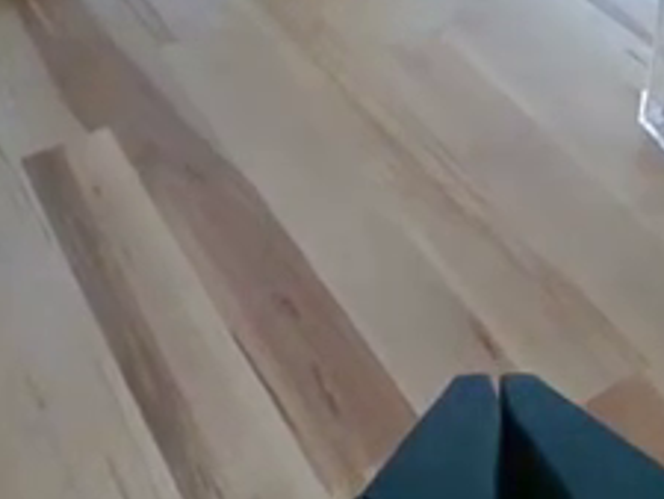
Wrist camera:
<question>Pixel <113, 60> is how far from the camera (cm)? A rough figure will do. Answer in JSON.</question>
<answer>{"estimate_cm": 51}</answer>
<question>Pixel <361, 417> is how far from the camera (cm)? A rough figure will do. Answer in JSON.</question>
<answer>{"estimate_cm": 35}</answer>
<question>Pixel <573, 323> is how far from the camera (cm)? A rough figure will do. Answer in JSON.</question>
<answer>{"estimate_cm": 37}</answer>
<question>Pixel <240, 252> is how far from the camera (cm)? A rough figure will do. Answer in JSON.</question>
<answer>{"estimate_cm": 41}</answer>
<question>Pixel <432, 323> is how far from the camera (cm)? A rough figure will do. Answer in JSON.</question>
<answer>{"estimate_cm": 38}</answer>
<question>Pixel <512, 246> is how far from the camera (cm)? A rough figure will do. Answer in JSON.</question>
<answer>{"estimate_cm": 40}</answer>
